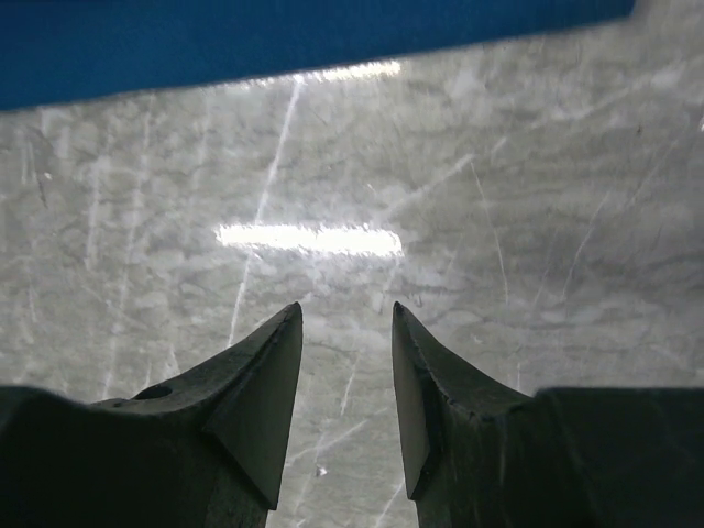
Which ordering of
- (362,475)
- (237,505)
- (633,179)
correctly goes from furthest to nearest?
(362,475)
(633,179)
(237,505)

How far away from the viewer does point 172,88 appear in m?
0.213

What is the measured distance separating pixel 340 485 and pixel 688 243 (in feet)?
0.744

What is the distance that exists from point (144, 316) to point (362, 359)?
14.4cm

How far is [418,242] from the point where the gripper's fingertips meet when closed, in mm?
67

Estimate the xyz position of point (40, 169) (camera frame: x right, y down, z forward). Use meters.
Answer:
(-0.193, -0.055, 0.256)

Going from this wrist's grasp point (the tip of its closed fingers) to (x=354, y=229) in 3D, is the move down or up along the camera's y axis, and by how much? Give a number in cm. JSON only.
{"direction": "up", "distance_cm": 3.4}

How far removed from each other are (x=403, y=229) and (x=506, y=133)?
0.198 feet

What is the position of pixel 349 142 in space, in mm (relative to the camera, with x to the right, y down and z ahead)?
(-5, -54, 196)

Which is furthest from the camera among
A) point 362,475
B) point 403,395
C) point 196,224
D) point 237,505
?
point 362,475

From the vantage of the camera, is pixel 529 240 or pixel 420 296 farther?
pixel 420 296

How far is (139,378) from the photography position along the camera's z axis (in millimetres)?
291

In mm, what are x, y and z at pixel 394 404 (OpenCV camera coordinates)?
(18, 78, 235)

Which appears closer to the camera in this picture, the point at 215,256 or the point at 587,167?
the point at 587,167

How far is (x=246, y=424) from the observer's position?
0.265 feet

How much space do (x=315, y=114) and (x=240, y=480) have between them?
159 millimetres

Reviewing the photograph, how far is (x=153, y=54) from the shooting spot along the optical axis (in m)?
0.207

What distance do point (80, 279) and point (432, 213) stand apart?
0.231 meters

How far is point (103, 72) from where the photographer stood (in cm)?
21.7

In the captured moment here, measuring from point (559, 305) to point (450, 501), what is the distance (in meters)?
0.150

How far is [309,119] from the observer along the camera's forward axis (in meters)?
0.197

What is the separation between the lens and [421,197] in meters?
0.194

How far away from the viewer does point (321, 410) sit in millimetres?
252

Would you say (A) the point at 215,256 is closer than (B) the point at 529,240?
No

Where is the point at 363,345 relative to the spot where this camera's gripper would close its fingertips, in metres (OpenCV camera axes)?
(0.007, 0.026, 0.079)

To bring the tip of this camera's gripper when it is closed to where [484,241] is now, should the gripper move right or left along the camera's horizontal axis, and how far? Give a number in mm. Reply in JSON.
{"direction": "right", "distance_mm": 60}

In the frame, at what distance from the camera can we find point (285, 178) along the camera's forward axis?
0.211 metres
